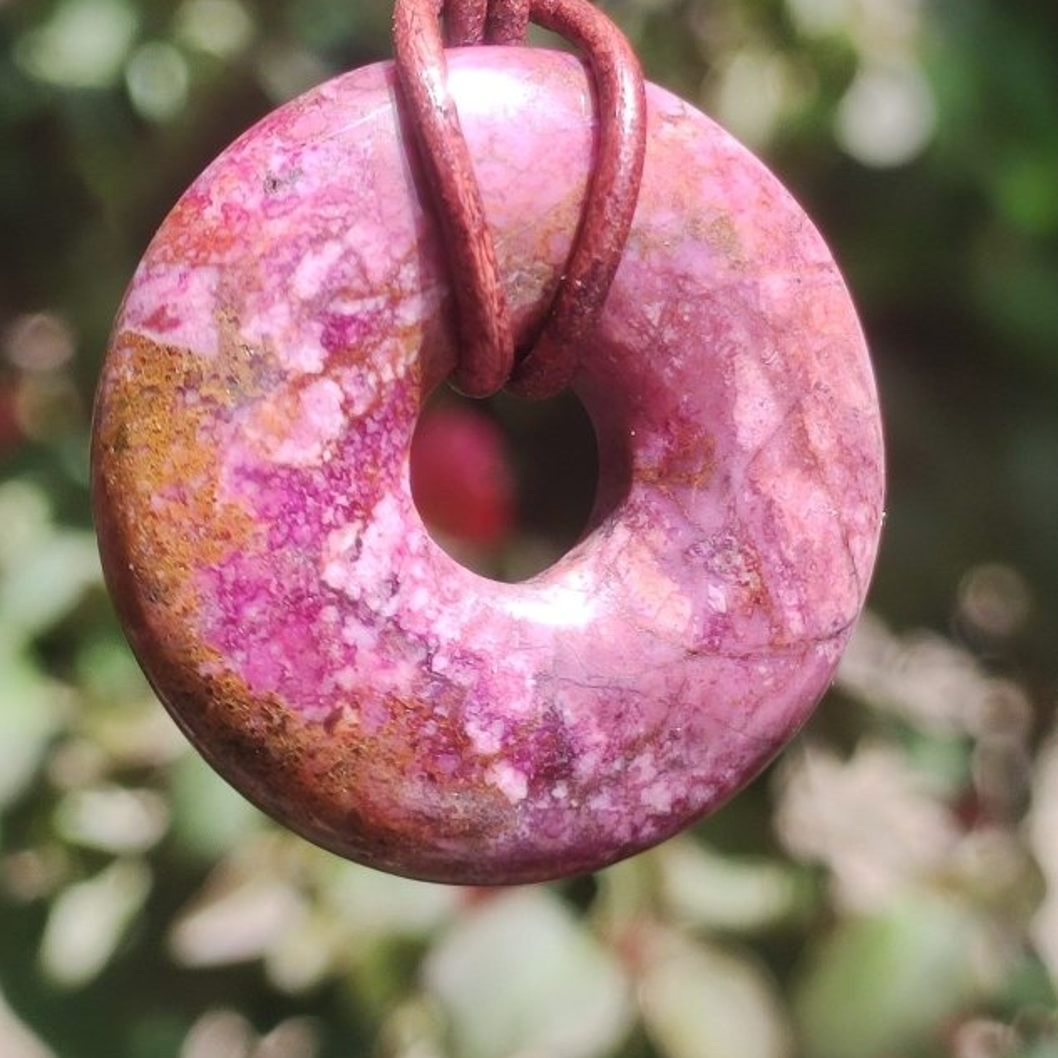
**Question:** Give the depth of the donut-shaped gemstone seen at [349, 548] relative to the camera. [centimeters]
**Answer:** around 14.5 centimetres

**Question:** Find the true width of the donut-shaped gemstone seen at [349, 548]. [centimeters]
**Answer:** around 3.9 centimetres

